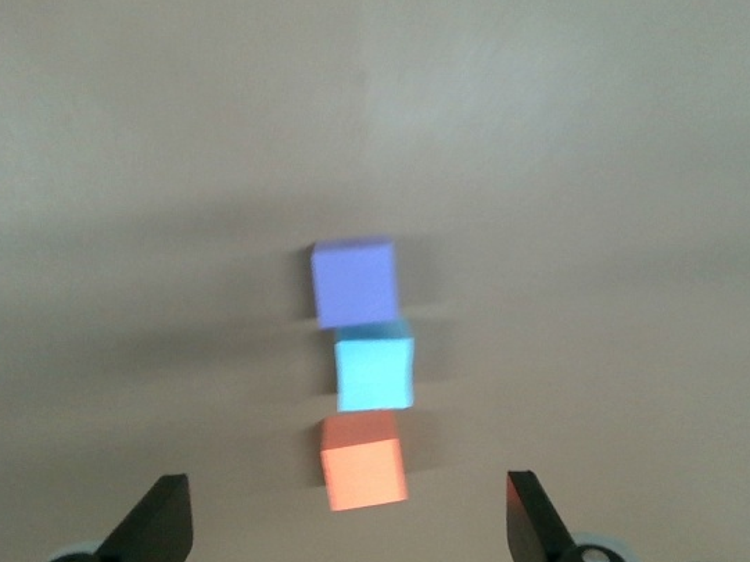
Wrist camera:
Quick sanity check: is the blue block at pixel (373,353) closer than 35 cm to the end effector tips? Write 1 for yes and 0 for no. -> 1
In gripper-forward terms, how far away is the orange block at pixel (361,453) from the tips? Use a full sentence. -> To be level with the orange block at pixel (361,453), the gripper must still advance 10.8 in.
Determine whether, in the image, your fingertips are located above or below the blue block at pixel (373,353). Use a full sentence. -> The fingertips appear below the blue block at pixel (373,353) in the image.
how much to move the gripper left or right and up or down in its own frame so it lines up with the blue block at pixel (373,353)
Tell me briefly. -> Move the gripper 0.2 in right and 1.0 in down.
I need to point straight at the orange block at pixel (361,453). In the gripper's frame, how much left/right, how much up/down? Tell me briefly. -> It's 0.3 in left and 4.5 in down.
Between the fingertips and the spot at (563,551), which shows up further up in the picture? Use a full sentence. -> The fingertips are further up in the picture.
